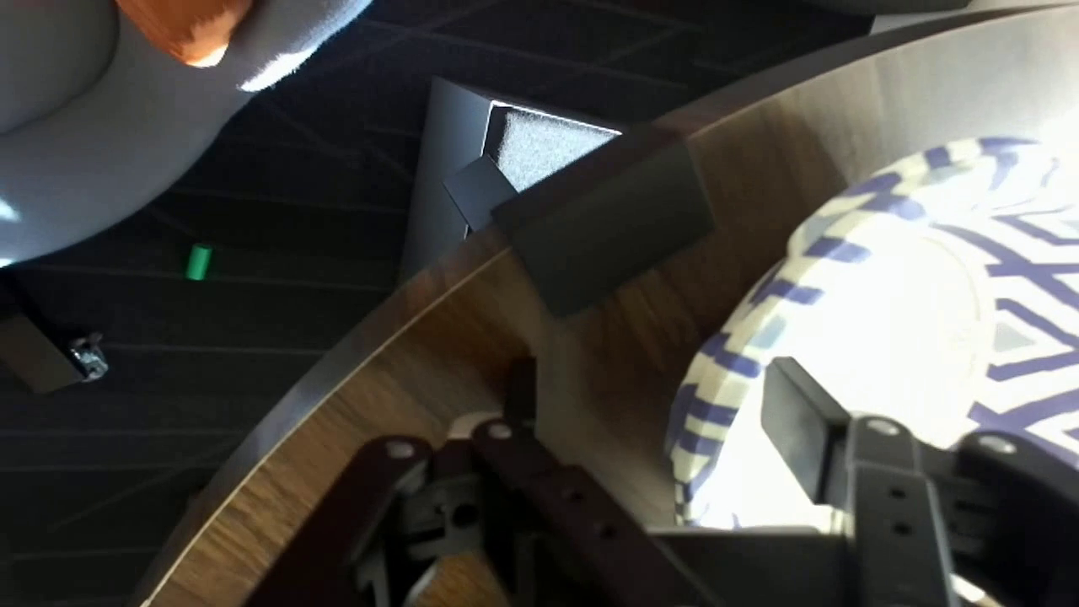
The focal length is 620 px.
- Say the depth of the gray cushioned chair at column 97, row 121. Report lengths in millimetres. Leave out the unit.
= 653
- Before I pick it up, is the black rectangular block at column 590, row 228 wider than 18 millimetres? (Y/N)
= Y.
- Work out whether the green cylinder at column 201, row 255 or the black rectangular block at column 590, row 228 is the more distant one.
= green cylinder
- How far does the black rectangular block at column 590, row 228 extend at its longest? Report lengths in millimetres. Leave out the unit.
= 51
